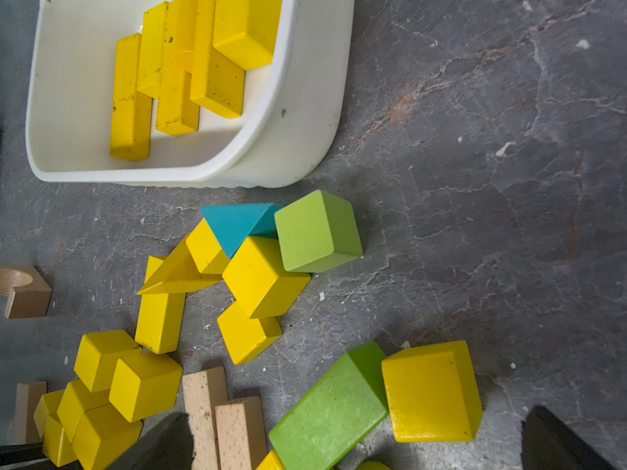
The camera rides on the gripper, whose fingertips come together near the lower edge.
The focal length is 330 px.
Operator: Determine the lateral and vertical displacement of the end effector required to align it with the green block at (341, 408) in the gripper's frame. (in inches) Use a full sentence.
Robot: To line the gripper up with the green block at (341, 408) in its own frame, it should move 0.2 inches to the left and 1.3 inches down.
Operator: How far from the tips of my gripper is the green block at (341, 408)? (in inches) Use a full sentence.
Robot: The Euclidean distance from the gripper fingertips to the green block at (341, 408) is 2.0 inches.
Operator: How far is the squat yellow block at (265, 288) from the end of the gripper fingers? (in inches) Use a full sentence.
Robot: The Euclidean distance from the gripper fingertips to the squat yellow block at (265, 288) is 3.6 inches.
